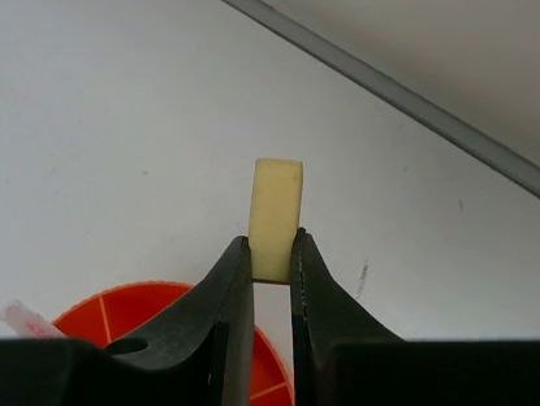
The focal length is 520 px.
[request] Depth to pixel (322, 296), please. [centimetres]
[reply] about 9.7 centimetres
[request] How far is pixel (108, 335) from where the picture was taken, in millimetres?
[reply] about 260 millimetres
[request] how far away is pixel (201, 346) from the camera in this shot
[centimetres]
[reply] about 7.4 centimetres
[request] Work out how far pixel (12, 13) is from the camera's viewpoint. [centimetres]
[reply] about 50.4 centimetres
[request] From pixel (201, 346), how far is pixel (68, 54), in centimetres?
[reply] about 45.8 centimetres
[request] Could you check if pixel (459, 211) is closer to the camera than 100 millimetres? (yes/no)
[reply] no
